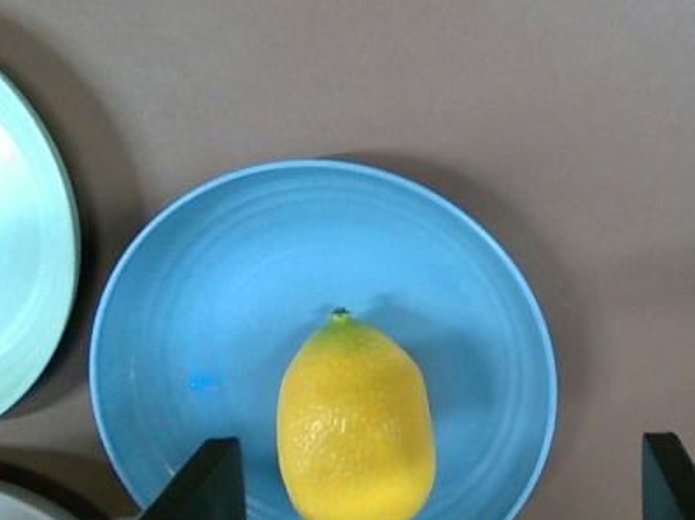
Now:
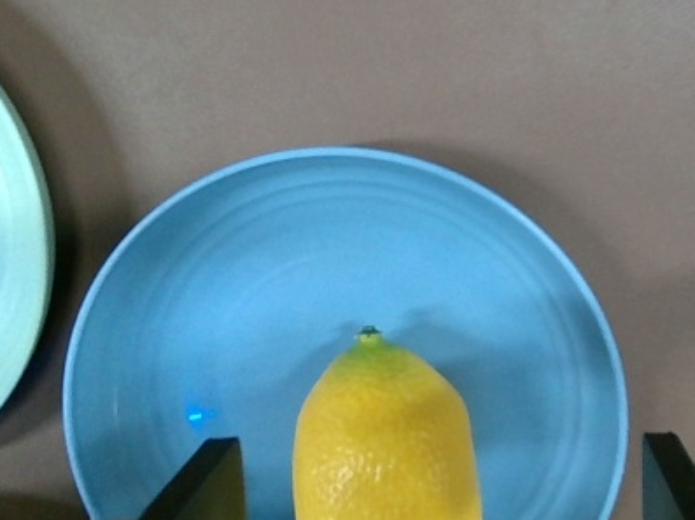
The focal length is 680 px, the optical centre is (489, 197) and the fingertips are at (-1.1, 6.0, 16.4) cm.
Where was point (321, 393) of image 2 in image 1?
[299, 361]
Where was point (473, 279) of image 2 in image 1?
[431, 268]
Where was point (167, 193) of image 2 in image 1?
[172, 198]
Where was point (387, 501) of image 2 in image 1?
[351, 447]
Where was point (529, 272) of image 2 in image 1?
[477, 264]
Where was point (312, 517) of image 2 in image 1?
[291, 461]
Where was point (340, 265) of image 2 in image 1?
[318, 256]
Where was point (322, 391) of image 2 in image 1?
[300, 360]
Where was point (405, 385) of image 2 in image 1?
[367, 355]
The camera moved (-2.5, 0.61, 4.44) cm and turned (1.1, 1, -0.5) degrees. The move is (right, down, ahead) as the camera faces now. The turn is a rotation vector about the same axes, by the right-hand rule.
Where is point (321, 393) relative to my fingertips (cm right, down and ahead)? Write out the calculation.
Match in image 1: (299, 361)
Lens distortion: small
Corrected for the turn = (299, 361) rotated by (-1.1, -1, 0.5) degrees = (284, 374)
Disparity in x = 284 − 321 = -37 px
Pixels from centre = 284 − 489 = -205 px
Depth = (focal length × move right − pixels from centre × move ahead) / disparity = (680 × (-2.5) − (-205) × 4.44) / (-37) = (-1700 − (-910.2)) / (-37) = -789.8 / (-37) = 21.3 cm
Right of the camera = (x − centre x) × depth / focal length = (321 − 489) × 21.3 / 680 = -5.3 cm
Down from the camera = (y − centre y) × depth / focal length = (393 − 197) × 21.3 / 680 = 6.1 cm
Offset = (right, down, depth) − fingertips = (-5.3, 6.1, 21.3) − (-1.1, 6.0, 16.4) = (-4.2, 0.1, 4.9) cm
Between the fingers? no
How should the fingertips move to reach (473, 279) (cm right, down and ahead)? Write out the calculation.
Match in image 1: (431, 268)
Lens distortion: small
Corrected for the turn = (431, 268) rotated by (-1.1, -1, 0.5) degrees = (418, 281)
Disparity in x = 418 − 473 = -55 px
Pixels from centre = 418 − 489 = -71 px
Depth = (focal length × move right − pixels from centre × move ahead) / disparity = (680 × (-2.5) − (-71) × 4.44) / (-55) = (-1700 − (-315.24)) / (-55) = -1384.76 / (-55) = 25.2 cm
Right of the camera = (x − centre x) × depth / focal length = (473 − 489) × 25.2 / 680 = -0.6 cm
Down from the camera = (y − centre y) × depth / focal length = (279 − 197) × 25.2 / 680 = 3.0 cm
Offset = (right, down, depth) − fingertips = (-0.6, 3.0, 25.2) − (-1.1, 6.0, 16.4) = (0.5, -3.0, 8.8) cm
Between the fingers? no
